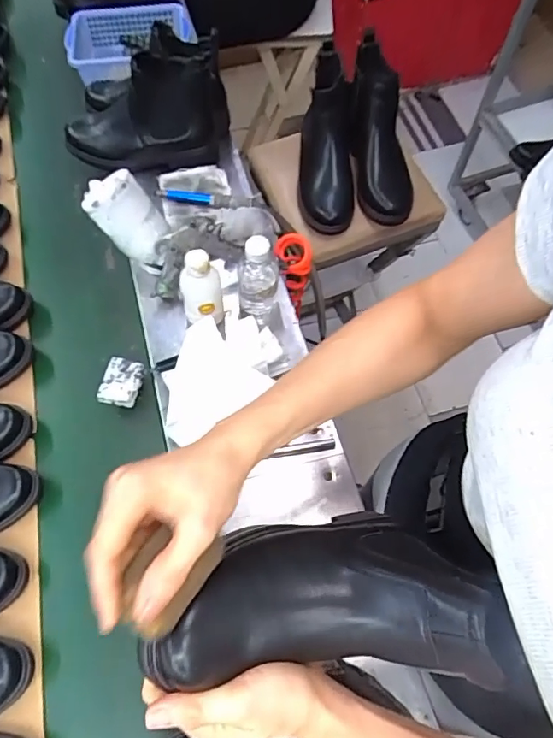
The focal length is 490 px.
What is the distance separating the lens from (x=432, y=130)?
2.284 meters

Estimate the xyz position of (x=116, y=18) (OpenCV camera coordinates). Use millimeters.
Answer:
(-325, -703, 1002)

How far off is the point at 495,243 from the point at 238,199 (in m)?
0.551

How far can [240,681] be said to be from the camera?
28.9 cm

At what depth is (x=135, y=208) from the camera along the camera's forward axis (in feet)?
2.294

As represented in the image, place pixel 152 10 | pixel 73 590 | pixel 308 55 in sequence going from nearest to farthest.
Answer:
pixel 73 590 < pixel 152 10 < pixel 308 55

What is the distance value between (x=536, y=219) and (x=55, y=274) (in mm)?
789

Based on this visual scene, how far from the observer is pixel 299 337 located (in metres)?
0.759

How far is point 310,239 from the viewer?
2.851 feet

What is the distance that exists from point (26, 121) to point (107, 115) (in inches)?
14.06

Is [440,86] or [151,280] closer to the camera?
[151,280]

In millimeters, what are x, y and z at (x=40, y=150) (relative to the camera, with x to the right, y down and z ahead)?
(-508, -466, 1045)

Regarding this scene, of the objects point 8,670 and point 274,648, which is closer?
point 274,648

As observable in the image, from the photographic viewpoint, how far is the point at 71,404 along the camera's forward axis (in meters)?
0.754

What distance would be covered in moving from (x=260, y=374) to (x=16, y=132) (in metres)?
0.861

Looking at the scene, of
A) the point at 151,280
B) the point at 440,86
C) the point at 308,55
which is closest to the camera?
the point at 151,280

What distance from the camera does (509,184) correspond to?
1941 millimetres

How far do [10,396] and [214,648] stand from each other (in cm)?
56.5

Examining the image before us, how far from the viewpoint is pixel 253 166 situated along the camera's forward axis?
1.005 meters

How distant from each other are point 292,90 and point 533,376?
1.524m

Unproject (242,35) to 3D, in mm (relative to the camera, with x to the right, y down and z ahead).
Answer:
(-91, -845, 1287)

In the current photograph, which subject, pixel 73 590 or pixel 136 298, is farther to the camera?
pixel 136 298

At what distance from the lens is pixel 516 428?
267 millimetres
